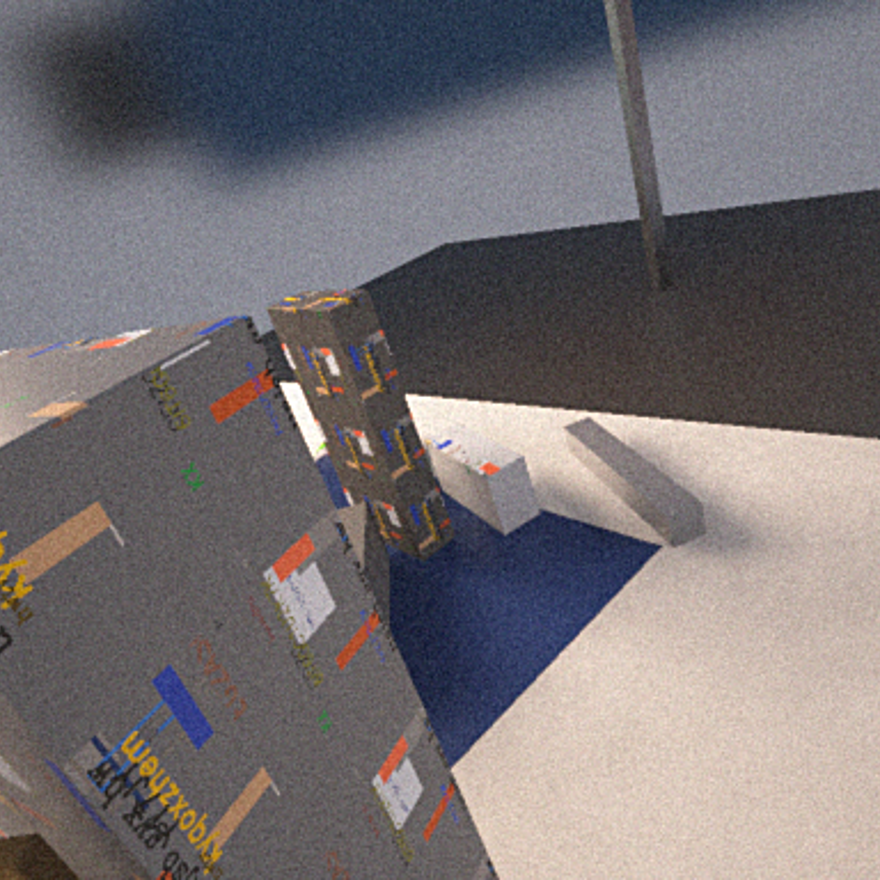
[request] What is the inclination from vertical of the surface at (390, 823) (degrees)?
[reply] 0°
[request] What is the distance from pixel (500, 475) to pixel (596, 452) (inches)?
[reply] 3.4 inches
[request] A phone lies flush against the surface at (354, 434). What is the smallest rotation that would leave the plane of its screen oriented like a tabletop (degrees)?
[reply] 90°
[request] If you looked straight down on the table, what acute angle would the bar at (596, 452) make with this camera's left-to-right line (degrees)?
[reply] 76°
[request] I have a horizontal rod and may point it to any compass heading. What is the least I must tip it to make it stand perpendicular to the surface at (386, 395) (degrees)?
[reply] 0°
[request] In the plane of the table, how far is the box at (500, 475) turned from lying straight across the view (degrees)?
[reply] 62°
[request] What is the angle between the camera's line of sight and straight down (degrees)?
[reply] 65°
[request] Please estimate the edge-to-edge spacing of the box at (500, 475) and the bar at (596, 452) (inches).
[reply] 2.2 inches
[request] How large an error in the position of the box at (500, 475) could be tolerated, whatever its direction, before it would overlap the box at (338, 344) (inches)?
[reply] 1.0 inches
